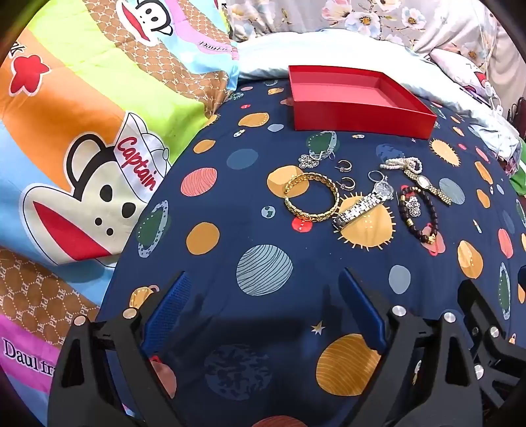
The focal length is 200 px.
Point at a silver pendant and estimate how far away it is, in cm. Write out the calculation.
Location: (307, 160)
Endpoints: (298, 161), (319, 161)
Size in pixels = 319 - 298 = 21 px
Real size ≈ 2.5 cm
Distance = focal length · real size / size in pixels = 200 · 2.5 / 21 = 23.8 cm
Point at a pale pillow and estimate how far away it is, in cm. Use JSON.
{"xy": [328, 49], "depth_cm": 55.3}
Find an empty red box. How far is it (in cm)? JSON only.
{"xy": [361, 121], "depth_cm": 24.3}
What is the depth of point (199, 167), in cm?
25.2
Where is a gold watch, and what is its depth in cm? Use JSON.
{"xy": [427, 185], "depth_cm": 18.7}
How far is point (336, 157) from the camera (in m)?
0.234
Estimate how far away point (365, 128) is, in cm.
25.2
